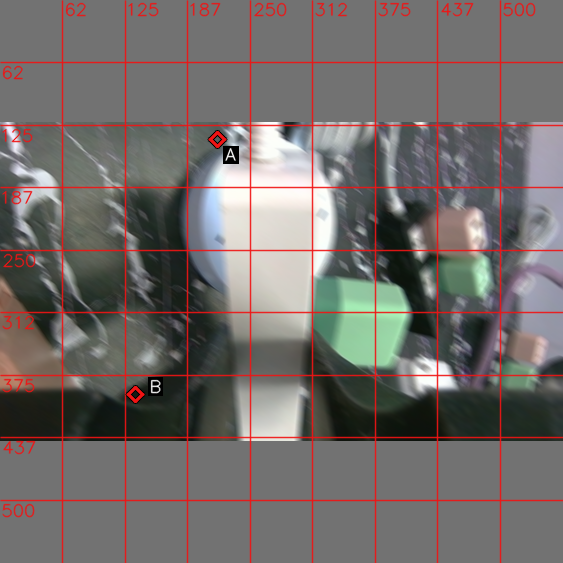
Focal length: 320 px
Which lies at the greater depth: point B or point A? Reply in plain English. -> That would be point A.
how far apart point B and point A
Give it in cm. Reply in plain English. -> ~18.3 cm
